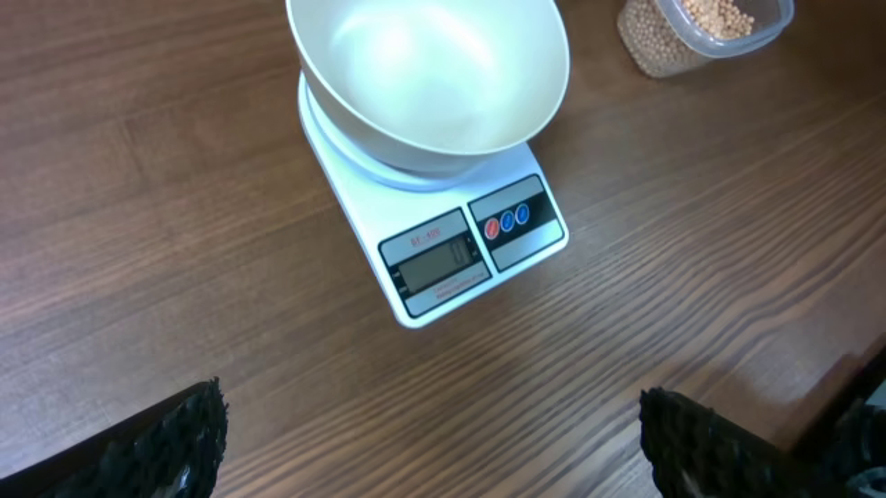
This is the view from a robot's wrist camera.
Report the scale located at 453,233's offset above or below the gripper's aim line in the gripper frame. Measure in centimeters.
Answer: 5.4 cm down
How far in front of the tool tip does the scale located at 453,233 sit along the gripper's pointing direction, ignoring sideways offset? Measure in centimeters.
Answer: 21.4 cm
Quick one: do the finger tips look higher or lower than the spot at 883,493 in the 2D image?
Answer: higher
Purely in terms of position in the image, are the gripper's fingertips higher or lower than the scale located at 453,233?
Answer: lower
